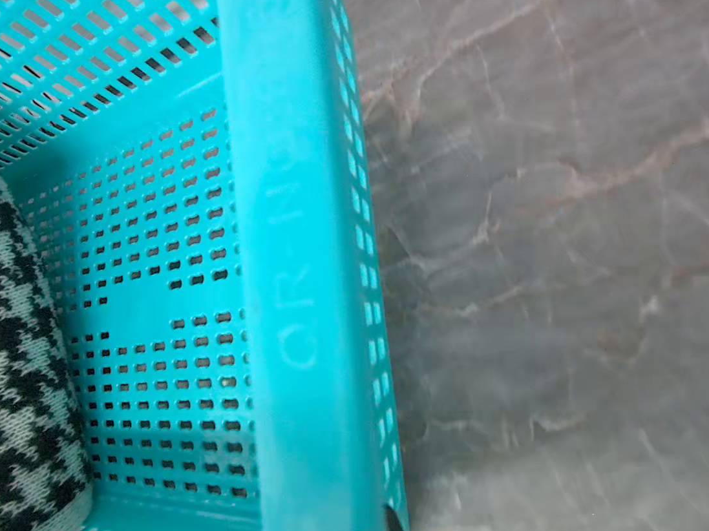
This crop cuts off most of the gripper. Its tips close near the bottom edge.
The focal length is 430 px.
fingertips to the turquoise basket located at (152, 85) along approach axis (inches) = 5.5
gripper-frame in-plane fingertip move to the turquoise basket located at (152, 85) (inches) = left by 3.2, up by 2.9
